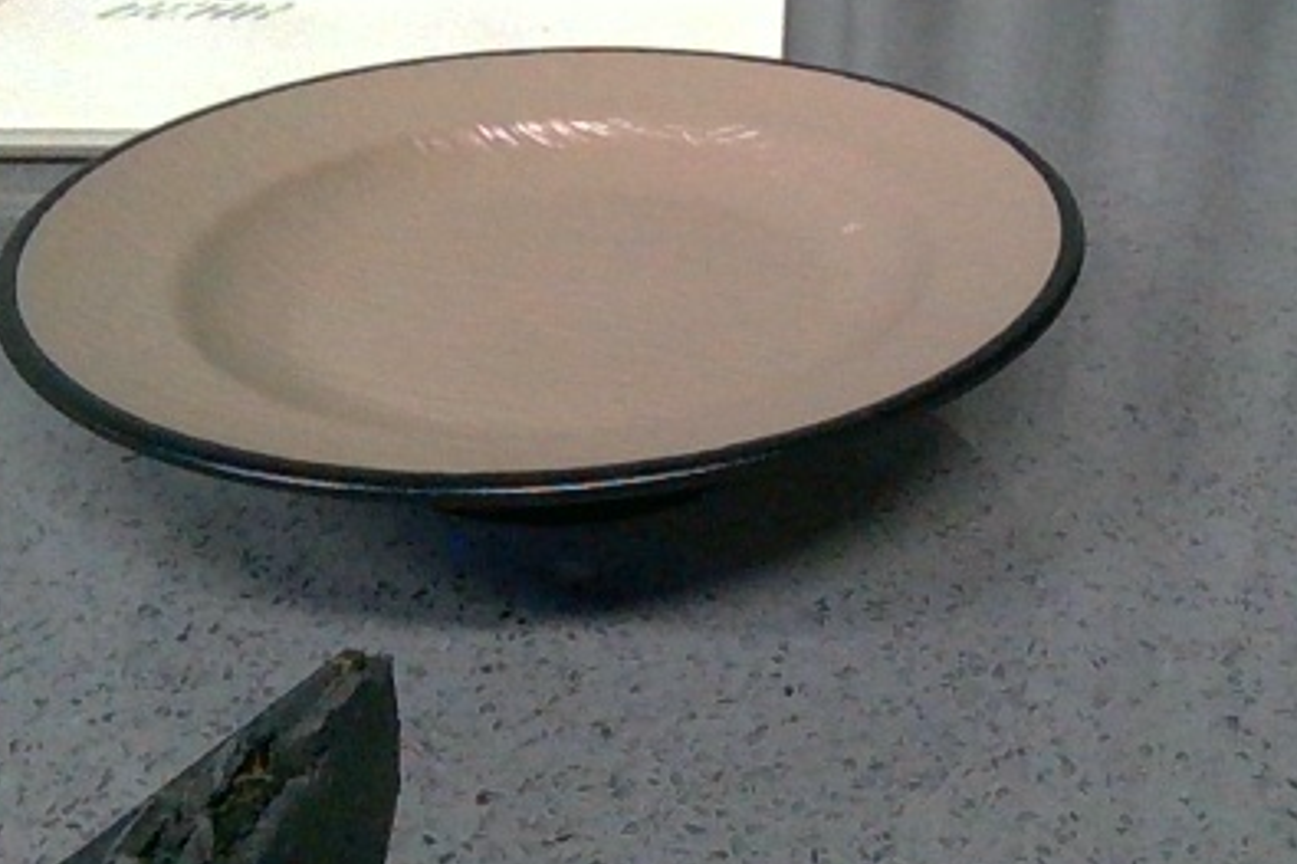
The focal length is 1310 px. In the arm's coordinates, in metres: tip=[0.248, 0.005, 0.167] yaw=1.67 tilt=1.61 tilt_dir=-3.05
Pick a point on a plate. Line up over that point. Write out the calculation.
Plate: at (523, 277)
Where the gripper would land: below the picture
Offset right in the picture ~ -0.073 m
Offset up in the picture ~ 0.214 m
Picture right, in the arm's axes = (cos(yaw), sin(yaw)) = (cos(1.67), sin(1.67)) = (-0.099, 0.995)
Picture up, in the arm's axes = (-sin(yaw), cos(yaw)) = (-0.995, -0.099)
Move = offset right * picture right + offset up * picture up = -0.073 * (-0.099, 0.995) + 0.214 * (-0.995, -0.099) = (-0.206, -0.094) m
Target = tip + move = (0.248, 0.005) + (-0.206, -0.094) = (0.042, -0.089) m
Length of the move = sqrt((-0.206)**2 + (-0.094)**2) = 0.226 m
Already lined up (within 0.02 m)? 0.226 >= 0.02, so no
